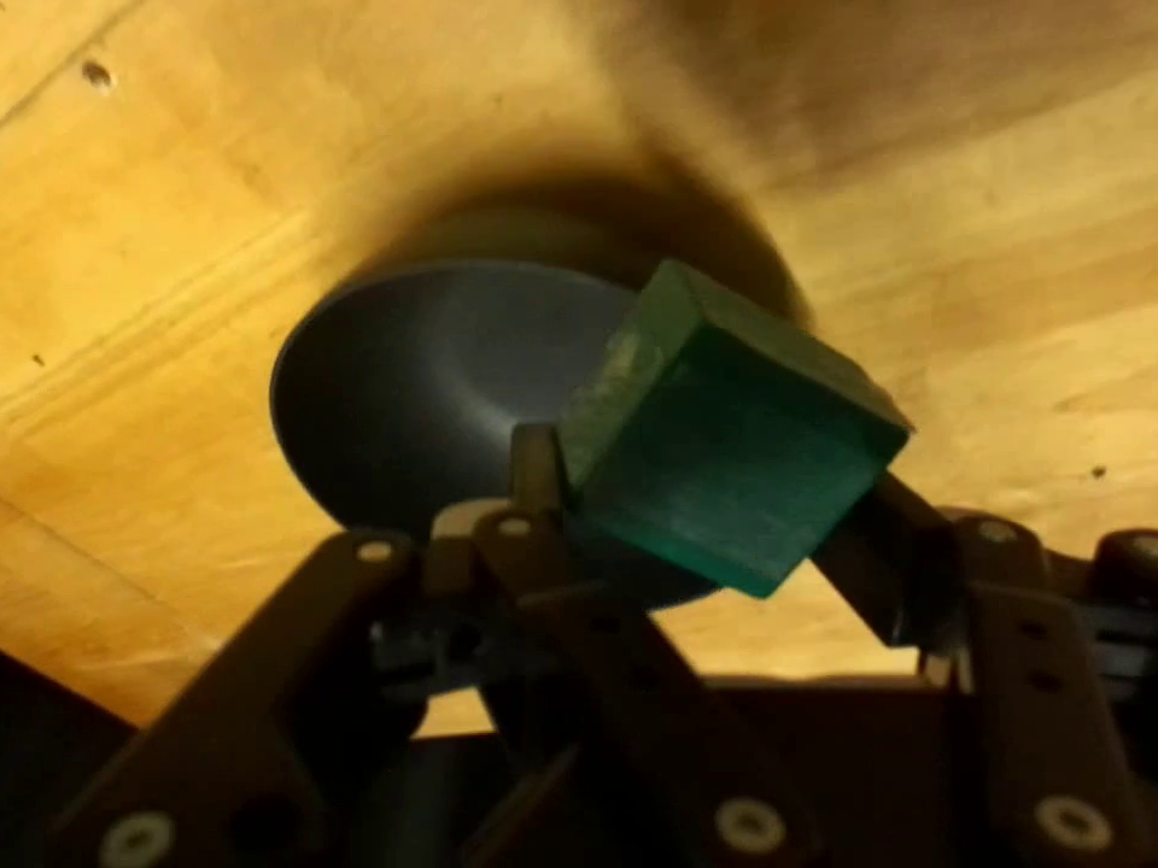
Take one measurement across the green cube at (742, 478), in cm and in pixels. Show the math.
Actual size ≈ 4.8 cm
Edge pixels: (588, 381), (830, 533)
Size in the image = √((830 − 588)² + (533 − 381)²) = 286 px
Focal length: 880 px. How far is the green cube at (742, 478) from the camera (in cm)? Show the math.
Depth = focal length × actual size ÷ size in the image = 880 × 4.8 ÷ 286 = 14.8 cm
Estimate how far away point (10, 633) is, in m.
0.63
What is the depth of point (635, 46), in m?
0.24
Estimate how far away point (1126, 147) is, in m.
0.24
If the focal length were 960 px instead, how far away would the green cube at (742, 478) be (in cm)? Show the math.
Depth = focal length × actual size ÷ size in the image = 960 × 4.8 ÷ 286 = 16.1 cm
